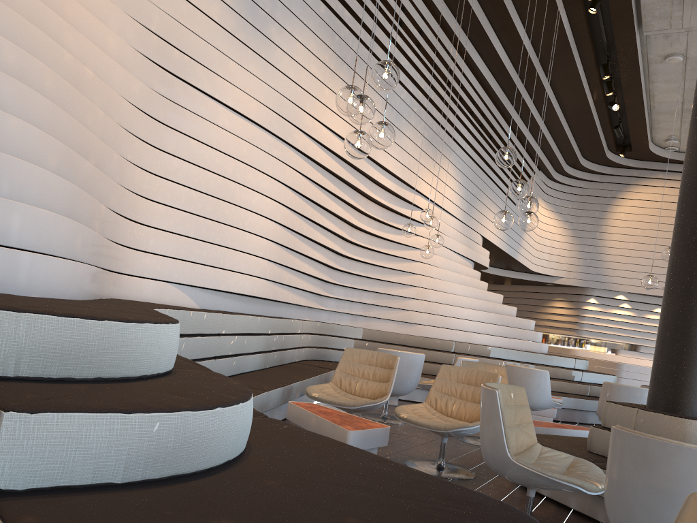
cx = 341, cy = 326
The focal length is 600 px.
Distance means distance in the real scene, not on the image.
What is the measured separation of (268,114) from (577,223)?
40.6 feet

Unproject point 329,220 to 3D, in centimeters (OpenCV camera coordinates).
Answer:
(-13, -120, 681)

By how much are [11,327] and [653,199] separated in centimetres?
1635

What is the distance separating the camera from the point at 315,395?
15.6 ft

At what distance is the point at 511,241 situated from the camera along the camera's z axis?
12.9 meters

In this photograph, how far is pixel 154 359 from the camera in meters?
1.81

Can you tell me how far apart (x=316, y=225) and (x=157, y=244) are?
258 centimetres

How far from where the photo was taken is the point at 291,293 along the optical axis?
6.58m

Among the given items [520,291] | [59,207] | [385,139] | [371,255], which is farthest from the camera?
[520,291]

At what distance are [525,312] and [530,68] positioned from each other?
8.70 m

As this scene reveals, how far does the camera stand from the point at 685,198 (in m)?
3.88

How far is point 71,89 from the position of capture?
3.06 metres

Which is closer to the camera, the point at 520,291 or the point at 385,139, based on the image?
the point at 385,139

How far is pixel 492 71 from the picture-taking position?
9.93m

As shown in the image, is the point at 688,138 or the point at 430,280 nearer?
the point at 688,138

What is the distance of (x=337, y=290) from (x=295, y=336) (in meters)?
1.25

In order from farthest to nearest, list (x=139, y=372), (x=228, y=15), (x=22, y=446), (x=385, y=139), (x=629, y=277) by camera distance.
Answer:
(x=629, y=277), (x=228, y=15), (x=385, y=139), (x=139, y=372), (x=22, y=446)

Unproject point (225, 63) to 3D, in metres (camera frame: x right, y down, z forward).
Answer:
(-0.90, -2.03, 4.64)

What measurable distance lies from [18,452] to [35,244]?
1403 millimetres

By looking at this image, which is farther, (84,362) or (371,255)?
(371,255)

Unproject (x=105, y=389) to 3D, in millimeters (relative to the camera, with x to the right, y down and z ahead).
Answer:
(-607, 161, 1542)

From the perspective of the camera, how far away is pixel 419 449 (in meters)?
5.11

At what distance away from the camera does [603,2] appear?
28.6 feet
